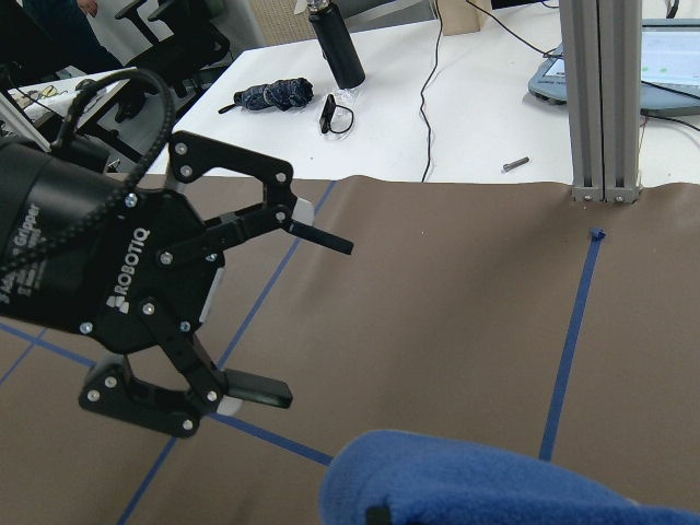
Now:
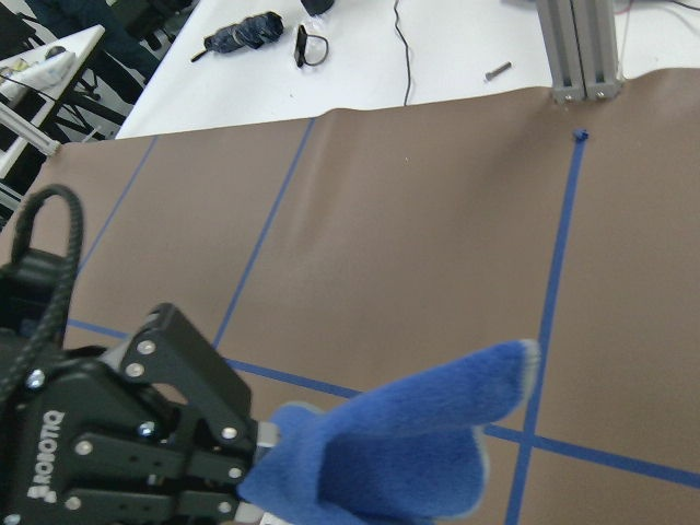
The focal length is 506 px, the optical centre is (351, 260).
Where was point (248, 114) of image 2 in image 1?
hidden
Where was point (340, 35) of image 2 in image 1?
[366, 109]
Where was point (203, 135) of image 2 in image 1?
[222, 182]
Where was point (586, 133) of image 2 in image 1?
[603, 233]
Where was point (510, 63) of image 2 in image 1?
[528, 159]
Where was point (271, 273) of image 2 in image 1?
[271, 327]
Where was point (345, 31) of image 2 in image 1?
[371, 106]
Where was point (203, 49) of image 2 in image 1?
[232, 103]
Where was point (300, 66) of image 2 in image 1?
[324, 132]
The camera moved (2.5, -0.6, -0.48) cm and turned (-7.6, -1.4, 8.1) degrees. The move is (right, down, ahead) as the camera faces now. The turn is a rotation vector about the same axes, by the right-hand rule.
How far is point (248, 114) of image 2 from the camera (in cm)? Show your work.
Match in image 1: hidden, so can't triangulate
Estimated depth ≈ 107.0 cm
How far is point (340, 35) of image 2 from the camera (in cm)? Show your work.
Match in image 1: (366, 109)
Lens distortion: small
With the camera's turn undone = (366, 109) rotated by (7.6, 1.4, -8.1) degrees = (352, 31)
Parallax in x = 352 - 340 = 12 px
Pixels from centre = 352 - 351 = 1 px
Depth = (focal length * move right - pixels from centre * move ahead) / parallax = (506 * 2.5 - 1 * (-0.48)) / 12 = (1265 - (-0.48)) / 12 = 1265.48 / 12 = 105.5 cm
